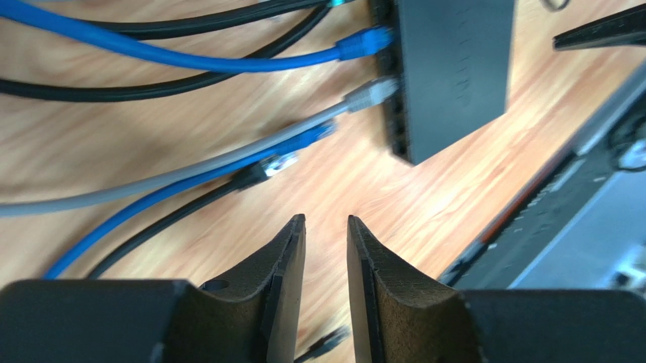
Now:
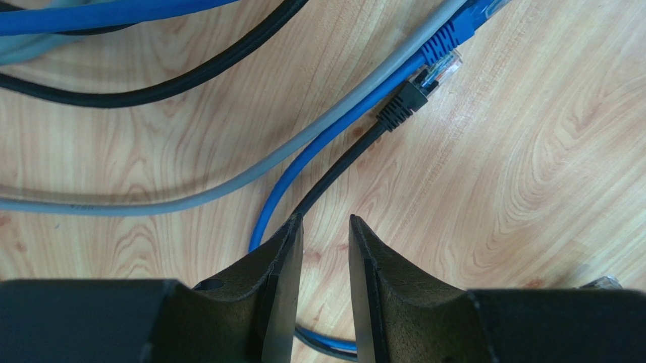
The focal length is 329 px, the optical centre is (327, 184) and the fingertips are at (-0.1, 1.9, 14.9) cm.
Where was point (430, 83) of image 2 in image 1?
[275, 166]
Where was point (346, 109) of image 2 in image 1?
[211, 168]
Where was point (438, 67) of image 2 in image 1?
[282, 158]
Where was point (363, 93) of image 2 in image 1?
[228, 160]
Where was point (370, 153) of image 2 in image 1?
[213, 205]
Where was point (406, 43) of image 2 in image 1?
[268, 138]
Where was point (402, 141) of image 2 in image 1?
[239, 202]
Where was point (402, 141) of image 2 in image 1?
[240, 202]
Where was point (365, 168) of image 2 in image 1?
[203, 217]
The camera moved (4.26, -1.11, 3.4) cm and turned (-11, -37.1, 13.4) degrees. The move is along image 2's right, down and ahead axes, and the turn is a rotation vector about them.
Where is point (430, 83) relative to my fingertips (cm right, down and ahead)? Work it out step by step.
Same point in image 1: (275, 166)
Lens distortion: small
With the camera's turn undone = (275, 166) rotated by (11, 37.1, -13.4) degrees = (491, 80)
Parallax in x = 491 - 430 = 61 px
Pixels from centre = 491 - 327 = 164 px
Depth = (focal length * move right - pixels from centre * move ahead) / parallax = (329 * 4.26 - 164 * 3.4) / 61 = (1401.54 - 557.6) / 61 = 843.94 / 61 = 13.8 cm
Right of the camera = (x - centre x) * depth / focal length = (430 - 327) * 13.8 / 329 = 4.3 cm
Down from the camera = (y - centre y) * depth / focal length = (83 - 184) * 13.8 / 329 = -4.2 cm
From the fingertips = (right, down, depth) - fingertips = (4.3, -4.2, 13.8) - (-0.1, 1.9, 14.9) = (4.4, -6.1, -1.1) cm
If I closed now, would that point be between the fingertips? no
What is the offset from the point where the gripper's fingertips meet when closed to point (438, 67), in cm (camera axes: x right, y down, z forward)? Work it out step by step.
Same point in image 1: (282, 158)
Lens distortion: small
With the camera's turn undone = (282, 158) rotated by (11, 37.1, -13.4) degrees = (498, 68)
Parallax in x = 498 - 438 = 60 px
Pixels from centre = 498 - 327 = 171 px
Depth = (focal length * move right - pixels from centre * move ahead) / parallax = (329 * 4.26 - 171 * 3.4) / 60 = (1401.54 - 581.4) / 60 = 820.14 / 60 = 13.7 cm
Right of the camera = (x - centre x) * depth / focal length = (438 - 327) * 13.7 / 329 = 4.6 cm
Down from the camera = (y - centre y) * depth / focal length = (67 - 184) * 13.7 / 329 = -4.9 cm
From the fingertips = (right, down, depth) - fingertips = (4.6, -4.9, 13.7) - (-0.1, 1.9, 14.9) = (4.7, -6.8, -1.2) cm
If I closed now, would that point be between the fingertips? no
